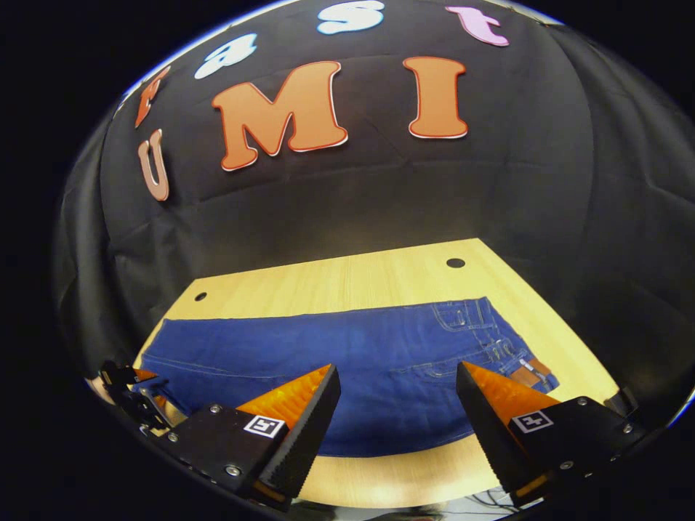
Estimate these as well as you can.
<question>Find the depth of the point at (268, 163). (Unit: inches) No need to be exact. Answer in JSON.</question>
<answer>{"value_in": 21}</answer>
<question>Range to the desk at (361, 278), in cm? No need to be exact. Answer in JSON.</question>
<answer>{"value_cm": 60}</answer>
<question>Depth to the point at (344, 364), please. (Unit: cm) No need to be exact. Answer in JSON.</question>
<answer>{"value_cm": 35}</answer>
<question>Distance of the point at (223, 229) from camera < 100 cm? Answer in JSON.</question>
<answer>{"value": true}</answer>
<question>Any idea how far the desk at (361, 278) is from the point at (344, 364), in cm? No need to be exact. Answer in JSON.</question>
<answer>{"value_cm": 29}</answer>
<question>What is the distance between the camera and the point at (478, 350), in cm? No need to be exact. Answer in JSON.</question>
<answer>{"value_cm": 30}</answer>
